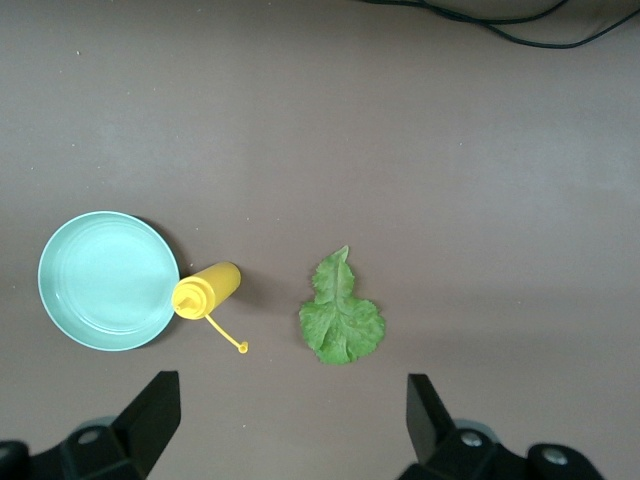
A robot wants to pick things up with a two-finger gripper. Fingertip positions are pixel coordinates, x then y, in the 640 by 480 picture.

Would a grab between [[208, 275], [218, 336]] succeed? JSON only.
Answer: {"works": false, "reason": "slips"}

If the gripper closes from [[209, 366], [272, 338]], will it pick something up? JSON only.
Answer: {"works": false, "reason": "off_balance"}

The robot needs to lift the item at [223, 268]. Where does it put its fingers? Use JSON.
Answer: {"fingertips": [[184, 270], [212, 331]]}

